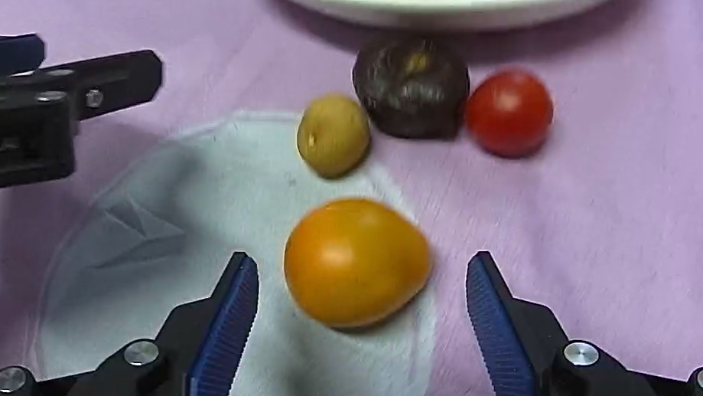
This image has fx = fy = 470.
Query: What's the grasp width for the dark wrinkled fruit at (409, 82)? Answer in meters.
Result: roughly 0.043 meters
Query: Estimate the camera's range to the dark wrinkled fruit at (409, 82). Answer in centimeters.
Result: 16.9 centimeters, roughly.
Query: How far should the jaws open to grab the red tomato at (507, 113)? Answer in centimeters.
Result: roughly 3.1 centimeters
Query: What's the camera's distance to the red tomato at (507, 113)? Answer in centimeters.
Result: The camera is 15.3 centimeters from the red tomato at (507, 113).
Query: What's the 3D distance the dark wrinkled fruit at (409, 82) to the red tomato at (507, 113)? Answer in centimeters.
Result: It comes to 3.7 centimeters.
